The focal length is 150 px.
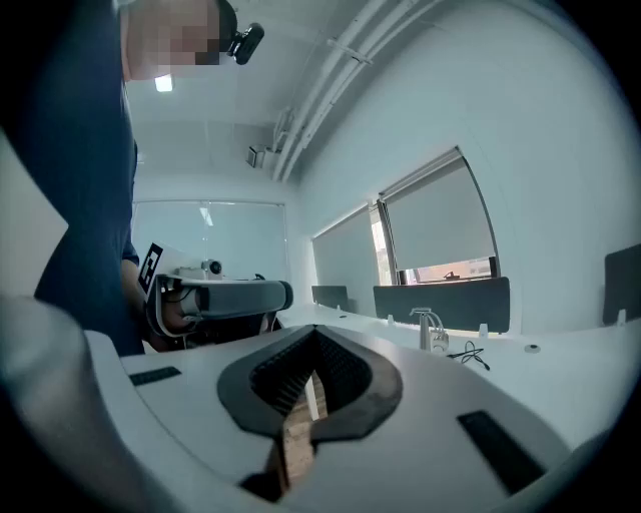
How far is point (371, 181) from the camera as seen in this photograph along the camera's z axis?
3.705ft

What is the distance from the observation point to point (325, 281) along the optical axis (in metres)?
2.08

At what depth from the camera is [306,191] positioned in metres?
2.24

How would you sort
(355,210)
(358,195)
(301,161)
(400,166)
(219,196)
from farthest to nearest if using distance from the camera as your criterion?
(301,161), (219,196), (355,210), (358,195), (400,166)

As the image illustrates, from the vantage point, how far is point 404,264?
107.2cm

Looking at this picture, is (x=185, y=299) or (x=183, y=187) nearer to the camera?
(x=185, y=299)

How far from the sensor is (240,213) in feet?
6.73

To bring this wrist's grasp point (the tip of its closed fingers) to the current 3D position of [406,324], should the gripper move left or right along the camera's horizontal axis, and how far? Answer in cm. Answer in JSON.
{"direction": "right", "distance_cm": 55.4}

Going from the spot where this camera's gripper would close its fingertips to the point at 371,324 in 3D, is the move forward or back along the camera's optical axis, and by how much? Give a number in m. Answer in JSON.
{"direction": "forward", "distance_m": 0.850}

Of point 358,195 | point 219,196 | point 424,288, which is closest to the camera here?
point 424,288

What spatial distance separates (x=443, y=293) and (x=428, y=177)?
0.77 meters

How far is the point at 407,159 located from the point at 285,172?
1.86m

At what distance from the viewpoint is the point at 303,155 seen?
230.7cm

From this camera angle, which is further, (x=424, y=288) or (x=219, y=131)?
(x=219, y=131)

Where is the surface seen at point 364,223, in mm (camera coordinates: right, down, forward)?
(428, -268, 1389)

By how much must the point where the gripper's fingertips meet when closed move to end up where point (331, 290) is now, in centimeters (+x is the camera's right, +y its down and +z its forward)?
(13.6, 35.2, 147.7)

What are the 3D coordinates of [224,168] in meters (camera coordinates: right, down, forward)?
(-1.512, -1.341, 2.022)

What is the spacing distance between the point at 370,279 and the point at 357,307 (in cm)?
35.8

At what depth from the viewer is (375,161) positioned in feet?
3.51

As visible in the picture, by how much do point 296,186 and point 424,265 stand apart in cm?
227.7

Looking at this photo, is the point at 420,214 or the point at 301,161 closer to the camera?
the point at 420,214

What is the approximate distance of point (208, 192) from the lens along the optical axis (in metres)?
1.88

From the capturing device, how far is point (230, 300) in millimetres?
103

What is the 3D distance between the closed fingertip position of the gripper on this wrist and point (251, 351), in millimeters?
48

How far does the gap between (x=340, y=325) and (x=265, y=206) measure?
77.71 inches

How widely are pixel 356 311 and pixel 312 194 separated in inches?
62.98

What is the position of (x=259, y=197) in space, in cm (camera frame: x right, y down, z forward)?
(-92.1, -84.8, 220.1)
